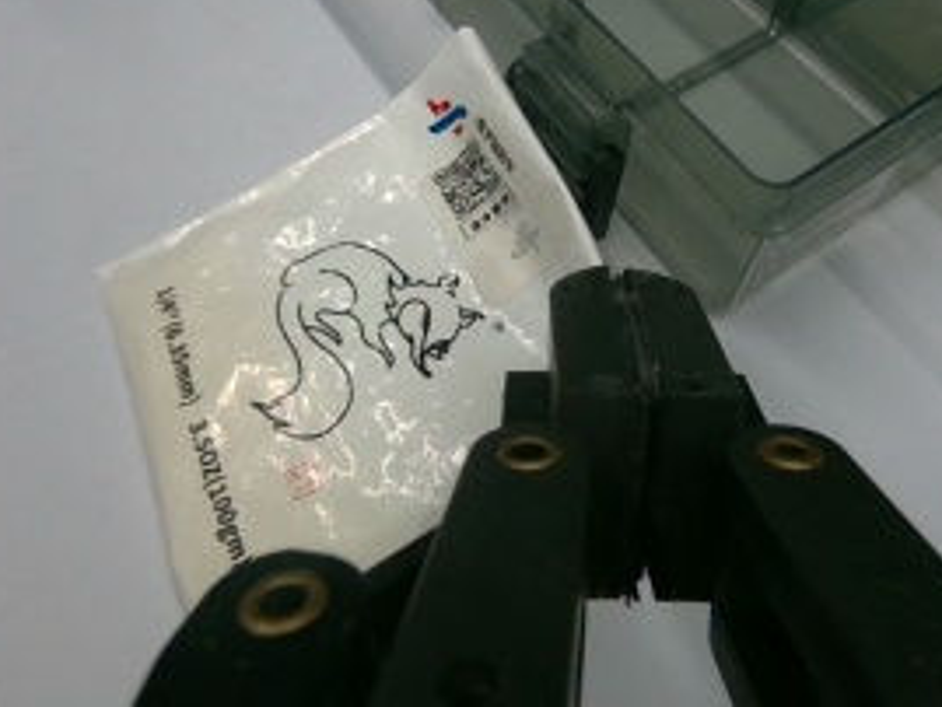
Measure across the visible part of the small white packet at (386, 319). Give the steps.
Physical size: about 8.3 cm
Edge pixels: (154, 475), (570, 197)
Size in pixels = sqrt((570 - 154)^2 + (475 - 197)^2) = 500 px
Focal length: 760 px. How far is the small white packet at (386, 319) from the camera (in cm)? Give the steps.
Distance = focal length * physical size / size in pixels = 760 * 8.3 / 500 = 12.6 cm
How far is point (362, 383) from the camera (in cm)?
12.9
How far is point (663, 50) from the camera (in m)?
0.172
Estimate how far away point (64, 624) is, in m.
0.114
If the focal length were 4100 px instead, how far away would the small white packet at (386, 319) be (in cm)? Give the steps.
Distance = focal length * physical size / size in pixels = 4100 * 8.3 / 500 = 68.1 cm
